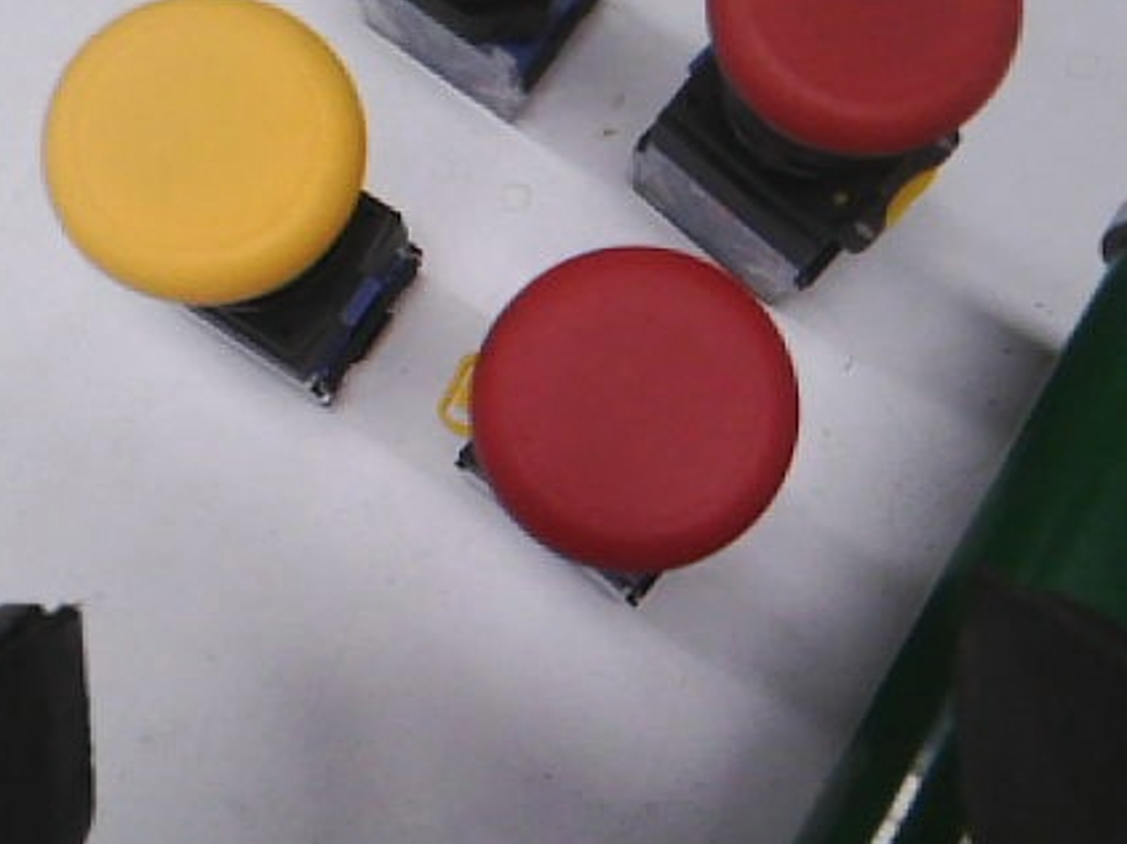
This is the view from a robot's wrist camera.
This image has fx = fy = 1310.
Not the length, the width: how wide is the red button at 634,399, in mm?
about 37 mm
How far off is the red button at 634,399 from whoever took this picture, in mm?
about 150 mm
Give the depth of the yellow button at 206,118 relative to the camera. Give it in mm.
about 156 mm
